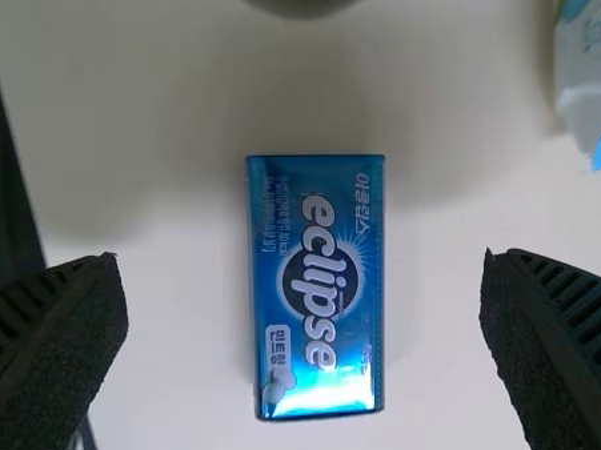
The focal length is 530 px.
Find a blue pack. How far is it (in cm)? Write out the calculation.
Pixel: (317, 207)
Endpoints: (315, 156), (315, 416)
Size in pixels = 416 - 156 = 260 px
True size ~ 7.9 cm
Distance = focal length * true size / size in pixels = 530 * 7.9 / 260 = 16.1 cm
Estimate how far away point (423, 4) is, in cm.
16.7
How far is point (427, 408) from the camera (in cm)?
18.9
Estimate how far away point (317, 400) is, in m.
0.160
